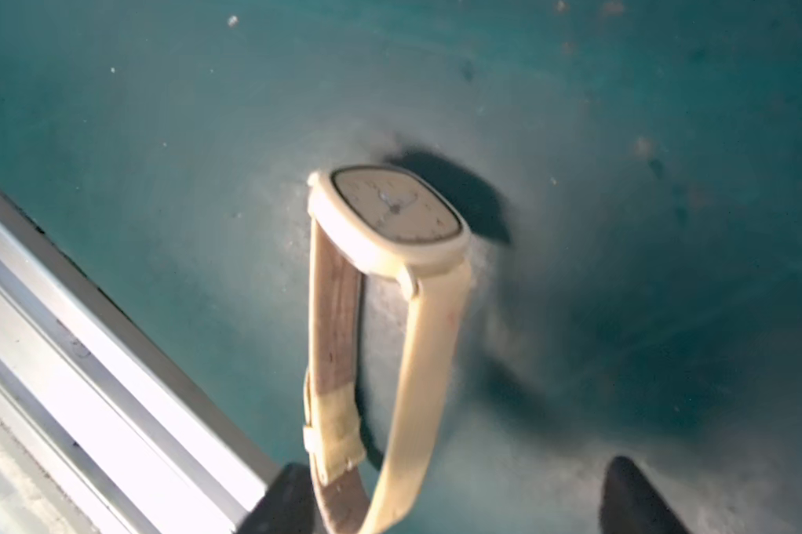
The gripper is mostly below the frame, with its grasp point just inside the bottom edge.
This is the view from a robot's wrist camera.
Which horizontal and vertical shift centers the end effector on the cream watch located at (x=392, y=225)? 1.2 cm to the left, 3.4 cm up
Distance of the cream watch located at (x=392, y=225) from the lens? About 11.3 cm
